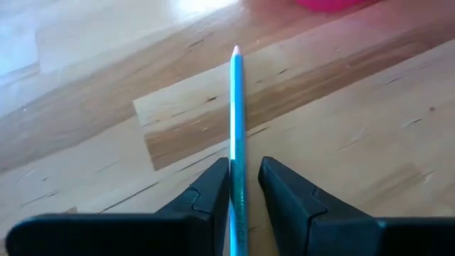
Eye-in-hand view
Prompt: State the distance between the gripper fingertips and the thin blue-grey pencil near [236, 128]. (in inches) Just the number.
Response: 1.1

